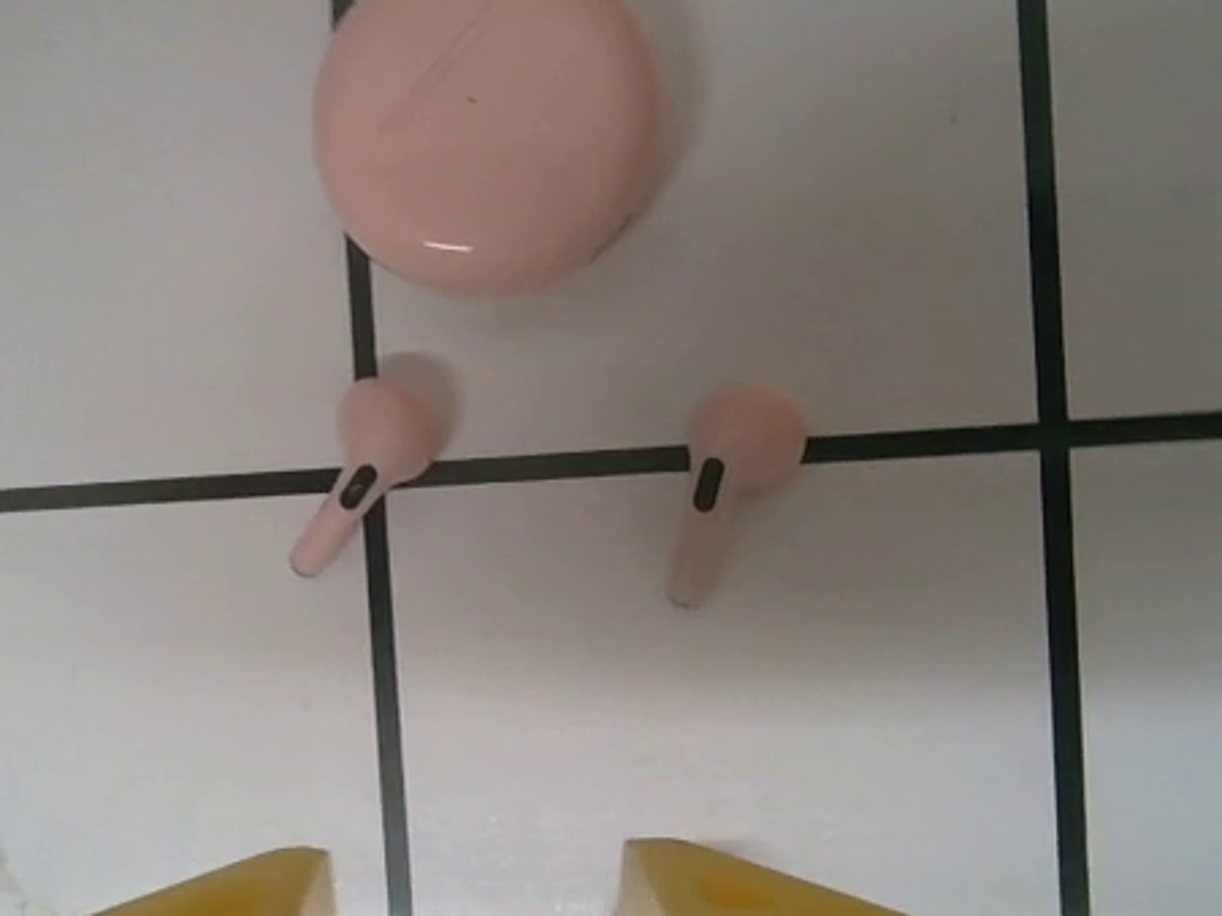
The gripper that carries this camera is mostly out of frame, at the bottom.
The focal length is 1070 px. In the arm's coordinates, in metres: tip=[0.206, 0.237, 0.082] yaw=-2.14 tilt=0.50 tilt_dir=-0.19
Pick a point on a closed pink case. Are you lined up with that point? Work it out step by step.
Closed pink case: pixel (489, 115)
Spot straight below the gripper: (568, 724)
Error right in the picture ≈ -0.006 m
Error up in the picture ≈ 0.086 m
Picture right, in the arm's axes = (cos(yaw), sin(yaw)) = (cos(-2.14), sin(-2.14)) = (-0.539, -0.842)
Picture up, in the arm's axes = (-sin(yaw), cos(yaw)) = (0.842, -0.539)
Move = error right · picture right + error up · picture up = -0.006 · (-0.539, -0.842) + 0.086 · (0.842, -0.539) = (0.076, -0.041) m
Target = tip + move = (0.206, 0.237) + (0.076, -0.041) = (0.282, 0.196) m
Distance to move = √(0.076² + (-0.041)²) = 0.086 m
Lined up (within 0.02 m)? 0.086 ≥ 0.02, so no
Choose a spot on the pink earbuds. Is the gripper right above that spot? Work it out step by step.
Pink earbuds: pixel (361, 467)
Spot straight below the gripper: (568, 724)
Error right in the picture ≈ -0.028 m
Error up in the picture ≈ 0.040 m
Picture right, in the arm's axes = (cos(yaw), sin(yaw)) = (cos(-2.14), sin(-2.14)) = (-0.539, -0.842)
Picture up, in the arm's axes = (-sin(yaw), cos(yaw)) = (0.842, -0.539)
Move = error right · picture right + error up · picture up = -0.028 · (-0.539, -0.842) + 0.040 · (0.842, -0.539) = (0.049, 0.002) m
Target = tip + move = (0.206, 0.237) + (0.049, 0.002) = (0.255, 0.239) m
Distance to move = √(0.049² + 0.002²) = 0.049 m
Lined up (within 0.02 m)? 0.049 ≥ 0.02, so no
